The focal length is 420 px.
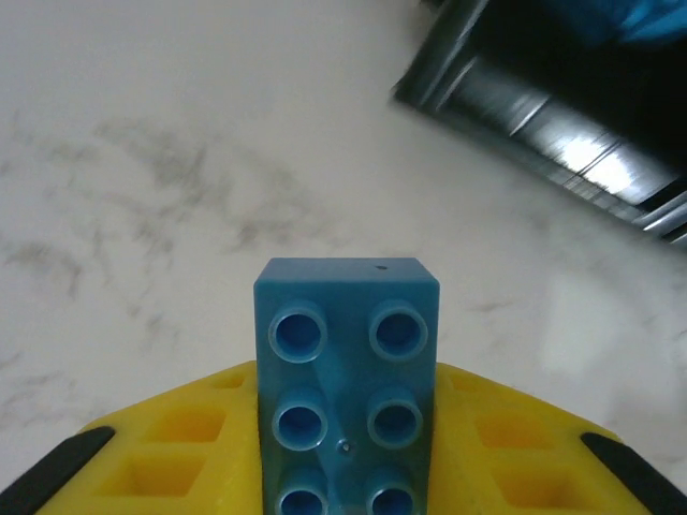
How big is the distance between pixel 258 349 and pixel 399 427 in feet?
0.099

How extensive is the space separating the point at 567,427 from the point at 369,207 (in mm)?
118

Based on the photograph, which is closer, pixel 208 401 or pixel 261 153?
pixel 208 401

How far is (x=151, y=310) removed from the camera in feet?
0.512

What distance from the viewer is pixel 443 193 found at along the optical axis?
0.580ft

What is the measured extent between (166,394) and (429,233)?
0.126m

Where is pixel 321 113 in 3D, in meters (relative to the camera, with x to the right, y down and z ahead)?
(-0.008, -0.056, 0.165)

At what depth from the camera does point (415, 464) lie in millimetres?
80

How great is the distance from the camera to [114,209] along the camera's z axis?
0.152 meters

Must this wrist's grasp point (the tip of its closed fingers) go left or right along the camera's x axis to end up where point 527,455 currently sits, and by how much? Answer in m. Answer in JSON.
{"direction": "right", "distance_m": 0.025}

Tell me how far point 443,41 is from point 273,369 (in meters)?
0.106

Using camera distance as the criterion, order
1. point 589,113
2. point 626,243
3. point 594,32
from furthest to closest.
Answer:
point 626,243 → point 594,32 → point 589,113

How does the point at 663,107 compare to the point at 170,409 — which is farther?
the point at 663,107

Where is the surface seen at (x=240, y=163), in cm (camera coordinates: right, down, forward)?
(-3.8, -3.5, 16.0)

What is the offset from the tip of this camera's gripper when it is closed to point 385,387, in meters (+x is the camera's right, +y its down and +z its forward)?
(0.007, -0.005, -0.018)

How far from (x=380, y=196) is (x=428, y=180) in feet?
0.072

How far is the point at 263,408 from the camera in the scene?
0.078 meters

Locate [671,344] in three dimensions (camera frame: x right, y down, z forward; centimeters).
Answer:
(16.2, 4.4, 20.4)

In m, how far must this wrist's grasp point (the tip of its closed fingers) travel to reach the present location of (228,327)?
0.080

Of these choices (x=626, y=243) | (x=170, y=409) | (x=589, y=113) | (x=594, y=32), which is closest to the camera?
(x=170, y=409)

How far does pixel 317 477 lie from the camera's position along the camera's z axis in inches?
3.14

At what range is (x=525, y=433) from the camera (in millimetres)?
69

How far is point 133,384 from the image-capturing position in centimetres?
15.6

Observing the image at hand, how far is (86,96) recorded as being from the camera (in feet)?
0.486

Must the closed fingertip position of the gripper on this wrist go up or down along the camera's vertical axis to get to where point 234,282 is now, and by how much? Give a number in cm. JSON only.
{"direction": "up", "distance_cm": 1.9}

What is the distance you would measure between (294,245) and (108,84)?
0.088 m

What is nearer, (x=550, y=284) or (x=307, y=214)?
(x=307, y=214)
